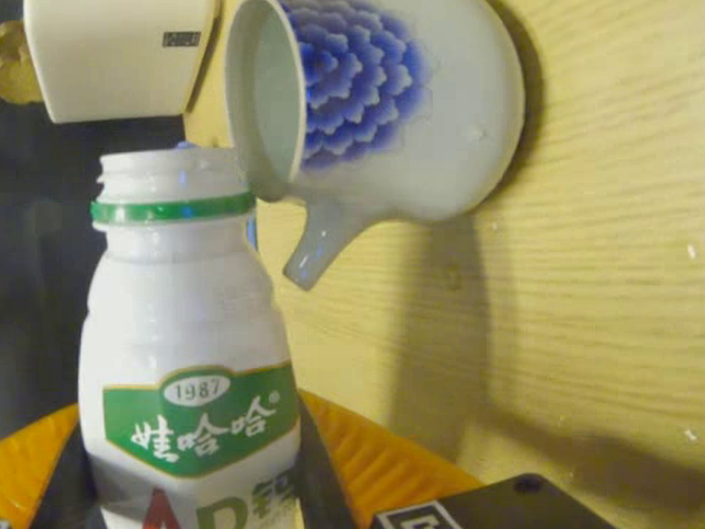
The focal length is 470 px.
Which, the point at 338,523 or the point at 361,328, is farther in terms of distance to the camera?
the point at 361,328

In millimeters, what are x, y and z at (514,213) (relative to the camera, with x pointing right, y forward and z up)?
(55, 148, 17)

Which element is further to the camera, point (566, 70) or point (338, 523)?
point (566, 70)

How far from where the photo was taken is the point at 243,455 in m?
0.10

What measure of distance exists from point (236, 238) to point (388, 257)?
0.419 ft

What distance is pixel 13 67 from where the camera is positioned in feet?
1.01

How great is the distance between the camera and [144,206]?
84mm

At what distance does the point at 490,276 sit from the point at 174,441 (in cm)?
12.1

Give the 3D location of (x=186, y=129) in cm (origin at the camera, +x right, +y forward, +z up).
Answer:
(-19.3, 50.1, 18.3)

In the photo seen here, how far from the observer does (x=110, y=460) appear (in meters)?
0.09

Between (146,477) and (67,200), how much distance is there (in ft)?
1.51

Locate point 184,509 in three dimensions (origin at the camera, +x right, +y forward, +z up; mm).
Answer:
(-32, 90, -67)

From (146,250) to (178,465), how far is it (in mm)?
55

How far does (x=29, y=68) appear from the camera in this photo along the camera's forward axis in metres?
0.32

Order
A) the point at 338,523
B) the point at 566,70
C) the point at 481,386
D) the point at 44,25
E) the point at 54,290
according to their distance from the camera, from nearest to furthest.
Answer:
the point at 338,523 < the point at 566,70 < the point at 481,386 < the point at 44,25 < the point at 54,290

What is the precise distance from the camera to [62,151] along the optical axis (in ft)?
1.41

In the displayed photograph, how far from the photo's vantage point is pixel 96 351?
8.9cm

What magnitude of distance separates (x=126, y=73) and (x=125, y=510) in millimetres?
392

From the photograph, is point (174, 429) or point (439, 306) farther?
point (439, 306)

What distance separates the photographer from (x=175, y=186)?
8.7 centimetres

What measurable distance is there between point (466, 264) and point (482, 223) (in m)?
0.02

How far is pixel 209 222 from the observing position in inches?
3.59

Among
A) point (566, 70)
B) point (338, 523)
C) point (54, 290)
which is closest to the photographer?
point (338, 523)
